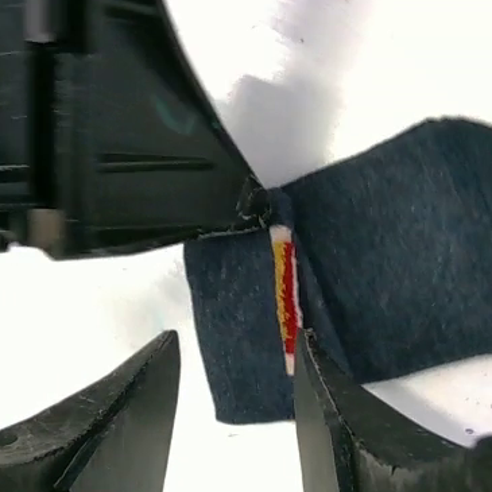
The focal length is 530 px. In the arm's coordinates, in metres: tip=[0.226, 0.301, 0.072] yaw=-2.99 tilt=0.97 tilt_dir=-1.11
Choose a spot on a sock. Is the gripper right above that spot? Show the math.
Sock: pixel (429, 247)
Where the gripper would land: (292, 336)
Gap right in the picture ~ 0.046 m
Gap up in the picture ~ 0.031 m
Picture right, in the arm's axes = (cos(yaw), sin(yaw)) = (cos(-2.99), sin(-2.99)) = (-0.989, -0.151)
Picture up, in the arm's axes = (-sin(yaw), cos(yaw)) = (0.151, -0.989)
Move = gap right * picture right + gap up * picture up = 0.046 * (-0.989, -0.151) + 0.031 * (0.151, -0.989) = (-0.041, -0.038) m
New position = tip + move = (0.226, 0.301) + (-0.041, -0.038) = (0.185, 0.263) m
Length of the move = sqrt((-0.041)**2 + (-0.038)**2) = 0.056 m
Lined up (within 0.02 m)? 0.056 >= 0.02, so no
